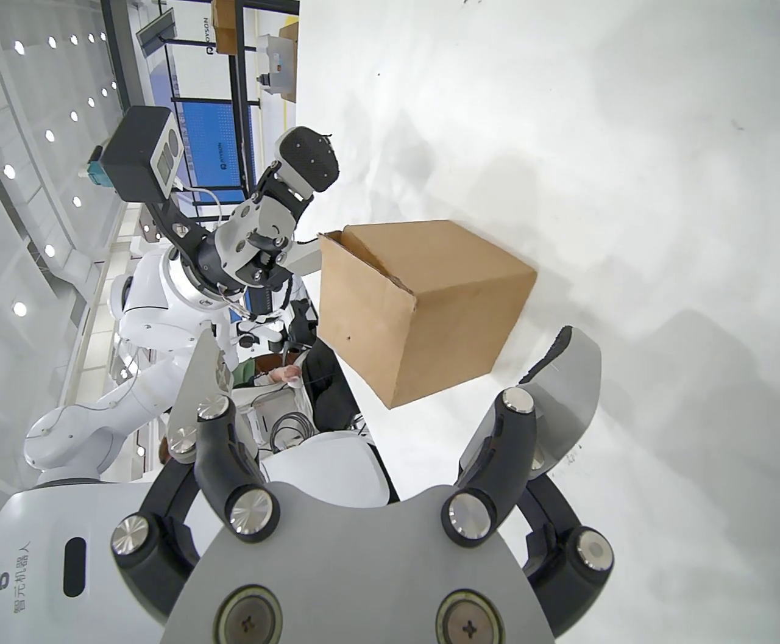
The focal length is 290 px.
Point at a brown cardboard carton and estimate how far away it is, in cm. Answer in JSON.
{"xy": [421, 305], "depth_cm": 12.6}
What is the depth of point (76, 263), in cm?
382.1
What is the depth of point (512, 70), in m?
0.143
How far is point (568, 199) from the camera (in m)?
0.131
